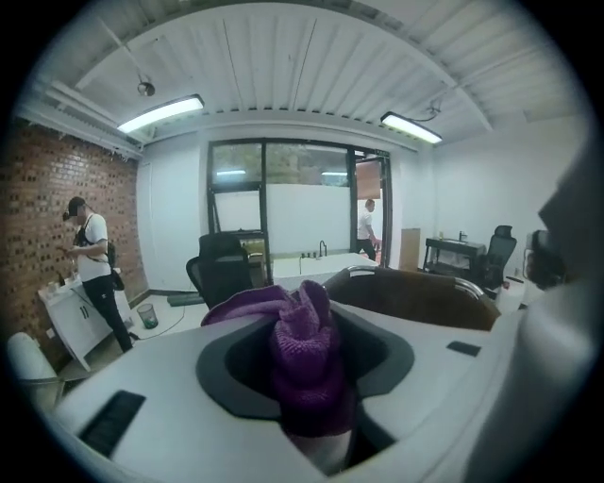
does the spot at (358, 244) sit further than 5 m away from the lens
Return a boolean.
false

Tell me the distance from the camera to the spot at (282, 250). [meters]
2.41

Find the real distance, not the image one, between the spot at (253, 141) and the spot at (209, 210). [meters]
1.38

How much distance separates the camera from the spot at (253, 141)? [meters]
2.04

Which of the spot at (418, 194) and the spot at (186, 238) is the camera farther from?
spot at (418, 194)

